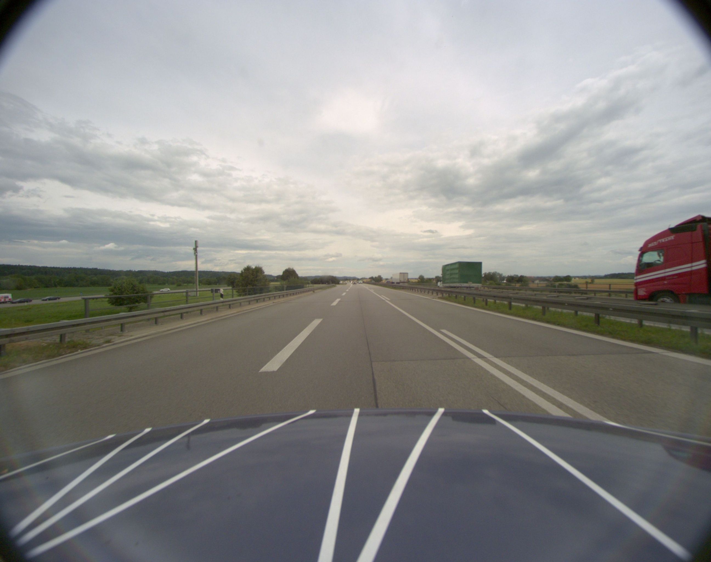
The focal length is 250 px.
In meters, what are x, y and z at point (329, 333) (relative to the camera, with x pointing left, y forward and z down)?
(0.90, 8.04, 1.59)

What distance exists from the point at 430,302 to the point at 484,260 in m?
8.28

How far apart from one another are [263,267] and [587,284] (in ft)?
203

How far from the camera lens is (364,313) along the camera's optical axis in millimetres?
12145

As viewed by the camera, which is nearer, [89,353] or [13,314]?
[89,353]

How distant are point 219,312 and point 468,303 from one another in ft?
46.3

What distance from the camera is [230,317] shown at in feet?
40.9

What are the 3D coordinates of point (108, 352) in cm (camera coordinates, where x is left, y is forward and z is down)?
(651, 653, 179)

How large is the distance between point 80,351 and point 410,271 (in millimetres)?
72669

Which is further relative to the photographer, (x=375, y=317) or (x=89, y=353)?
(x=375, y=317)

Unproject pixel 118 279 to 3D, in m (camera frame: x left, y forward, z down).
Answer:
(59.63, 62.41, -0.99)

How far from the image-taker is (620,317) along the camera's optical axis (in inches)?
238

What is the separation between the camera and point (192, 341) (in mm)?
7388

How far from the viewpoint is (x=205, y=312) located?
44.8 feet

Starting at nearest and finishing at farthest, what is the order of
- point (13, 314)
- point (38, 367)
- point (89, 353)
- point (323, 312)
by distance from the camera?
point (38, 367)
point (89, 353)
point (323, 312)
point (13, 314)

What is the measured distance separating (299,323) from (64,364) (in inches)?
244

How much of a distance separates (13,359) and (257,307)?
1113cm

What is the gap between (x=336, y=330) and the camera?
8.49m

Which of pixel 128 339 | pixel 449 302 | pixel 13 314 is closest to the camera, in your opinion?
pixel 128 339

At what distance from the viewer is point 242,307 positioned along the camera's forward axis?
16.3 meters

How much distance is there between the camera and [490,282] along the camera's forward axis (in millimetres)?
21276

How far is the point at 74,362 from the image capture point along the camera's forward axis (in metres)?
5.69
